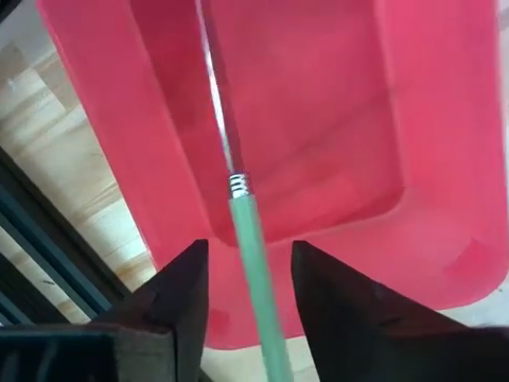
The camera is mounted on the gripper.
The TCP, moving up or down in the tool frame to center on the green-handled knife at (243, 216), needs to go 5 millimeters up.
The forward distance from the fingertips along the approach axis to the green-handled knife at (243, 216) is 18 millimeters.
Compared with the fingertips, the green-handled knife at (243, 216) sits off to the side by 2 millimeters to the left.
